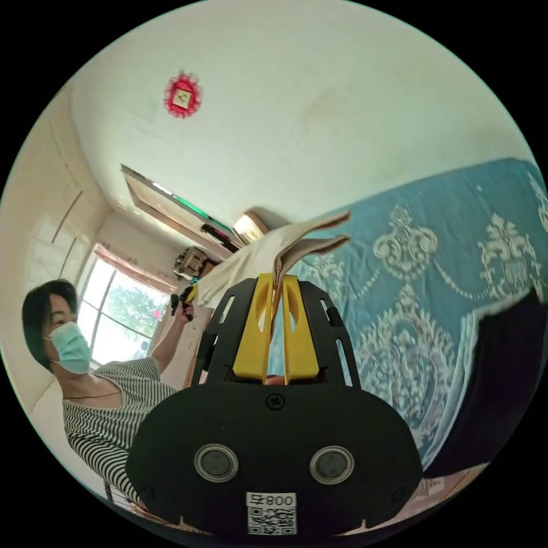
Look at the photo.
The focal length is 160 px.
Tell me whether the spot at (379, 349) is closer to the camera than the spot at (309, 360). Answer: No
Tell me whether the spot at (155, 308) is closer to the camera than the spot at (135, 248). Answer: No
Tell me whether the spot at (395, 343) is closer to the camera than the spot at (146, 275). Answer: Yes
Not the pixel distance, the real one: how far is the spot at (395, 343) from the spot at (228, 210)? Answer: Somewhere around 1.34 metres.
